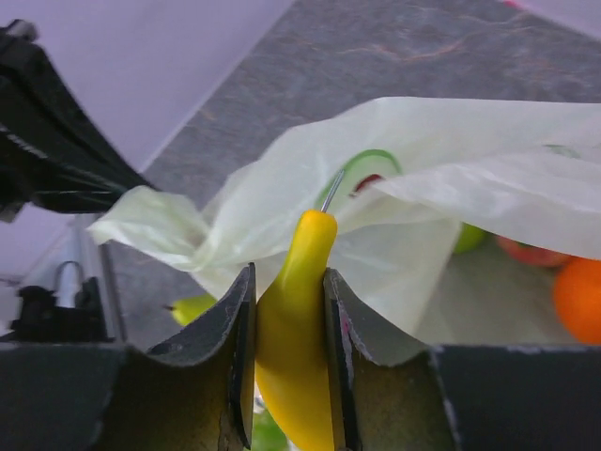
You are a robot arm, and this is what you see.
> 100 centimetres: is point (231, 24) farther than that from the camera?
No
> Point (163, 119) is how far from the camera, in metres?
Estimated at 0.777 metres.
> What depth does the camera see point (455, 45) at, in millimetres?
Looks like 437 millimetres.
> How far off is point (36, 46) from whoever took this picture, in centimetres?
Approximately 19.1 centimetres.
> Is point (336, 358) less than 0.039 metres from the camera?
No
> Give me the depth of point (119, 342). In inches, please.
Estimated at 23.9 inches.
